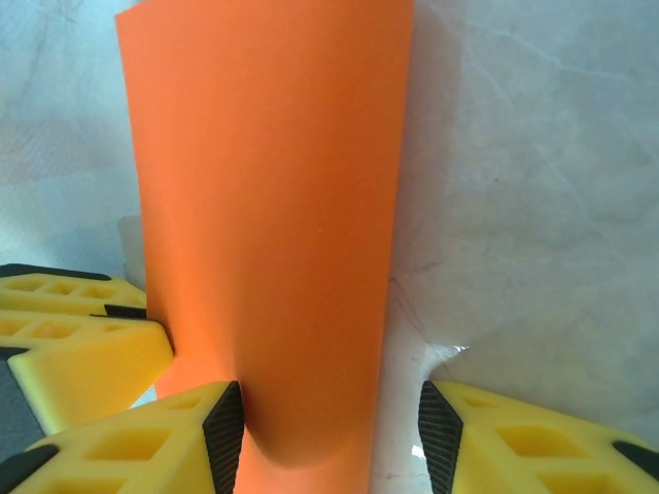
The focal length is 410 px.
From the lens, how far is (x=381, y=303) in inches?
3.48

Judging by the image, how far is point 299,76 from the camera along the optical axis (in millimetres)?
76

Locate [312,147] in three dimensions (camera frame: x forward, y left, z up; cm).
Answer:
(7.9, 0.2, 2.0)

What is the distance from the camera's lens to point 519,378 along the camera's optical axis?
78mm

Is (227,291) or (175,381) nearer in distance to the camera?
(227,291)

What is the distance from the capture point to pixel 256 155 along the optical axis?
87mm

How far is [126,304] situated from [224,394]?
72 mm

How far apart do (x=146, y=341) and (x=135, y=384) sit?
0.50 inches

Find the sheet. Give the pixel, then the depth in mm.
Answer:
(268, 226), 90 mm

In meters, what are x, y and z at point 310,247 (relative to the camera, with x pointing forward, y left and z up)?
(0.086, 0.003, 0.000)

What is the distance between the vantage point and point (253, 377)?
0.342 ft

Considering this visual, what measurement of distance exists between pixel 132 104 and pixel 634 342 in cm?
12.8

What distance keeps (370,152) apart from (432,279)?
0.028 m

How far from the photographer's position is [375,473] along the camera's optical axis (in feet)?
0.364

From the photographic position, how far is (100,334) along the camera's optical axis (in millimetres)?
114

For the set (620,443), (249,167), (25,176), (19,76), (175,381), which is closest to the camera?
(620,443)

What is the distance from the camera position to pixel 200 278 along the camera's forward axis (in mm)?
109

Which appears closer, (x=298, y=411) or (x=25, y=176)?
(x=298, y=411)
